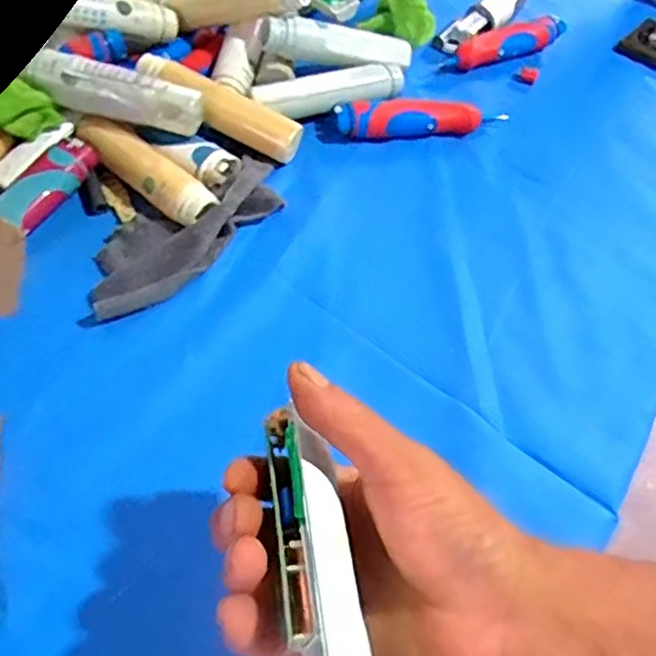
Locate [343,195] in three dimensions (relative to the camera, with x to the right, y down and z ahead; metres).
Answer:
(0.013, -0.105, 0.500)

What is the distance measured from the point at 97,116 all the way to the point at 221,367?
0.751 ft

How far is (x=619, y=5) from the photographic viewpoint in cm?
71.3

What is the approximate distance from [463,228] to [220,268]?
0.633 ft

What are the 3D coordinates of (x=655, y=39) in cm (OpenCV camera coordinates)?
(34.0, -30.0, 65.3)

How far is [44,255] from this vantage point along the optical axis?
0.458 metres

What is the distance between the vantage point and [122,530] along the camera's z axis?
0.349 meters

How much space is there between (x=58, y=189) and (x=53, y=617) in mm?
292

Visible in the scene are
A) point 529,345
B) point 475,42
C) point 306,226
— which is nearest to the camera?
point 529,345

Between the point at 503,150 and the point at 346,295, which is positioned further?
the point at 503,150

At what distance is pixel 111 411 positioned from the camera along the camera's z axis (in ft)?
1.275

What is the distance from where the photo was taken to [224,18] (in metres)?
0.551

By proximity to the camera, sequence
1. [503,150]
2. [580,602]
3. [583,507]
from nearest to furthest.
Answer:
[580,602], [583,507], [503,150]

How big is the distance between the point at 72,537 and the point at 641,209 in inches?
18.63

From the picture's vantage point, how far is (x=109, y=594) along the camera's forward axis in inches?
12.85

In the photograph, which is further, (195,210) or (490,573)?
(195,210)

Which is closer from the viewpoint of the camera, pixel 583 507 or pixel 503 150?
pixel 583 507

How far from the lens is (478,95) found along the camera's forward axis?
0.573 metres

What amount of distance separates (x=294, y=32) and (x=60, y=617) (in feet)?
1.524

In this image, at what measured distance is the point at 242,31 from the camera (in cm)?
55.2

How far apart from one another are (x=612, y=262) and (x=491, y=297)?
0.103 metres

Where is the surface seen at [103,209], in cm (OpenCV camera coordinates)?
(-17.1, -9.0, 47.7)

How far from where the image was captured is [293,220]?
0.478 metres
